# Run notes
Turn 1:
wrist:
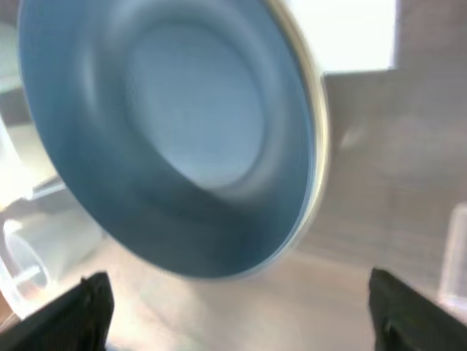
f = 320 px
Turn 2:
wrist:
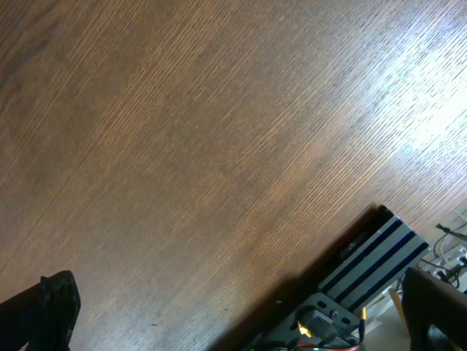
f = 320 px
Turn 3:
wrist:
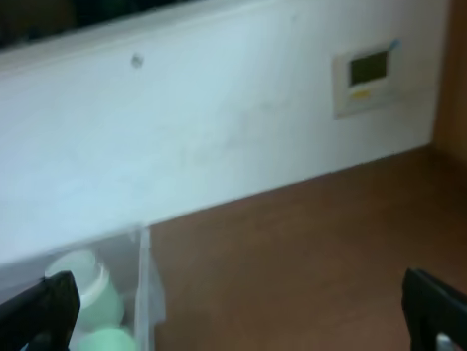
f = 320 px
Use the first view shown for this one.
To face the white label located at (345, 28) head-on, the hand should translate 0.060 metres right and 0.069 metres up.
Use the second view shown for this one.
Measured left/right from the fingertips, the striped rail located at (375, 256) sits 0.133 metres right.
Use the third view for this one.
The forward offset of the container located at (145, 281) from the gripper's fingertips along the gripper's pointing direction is 0.231 metres.
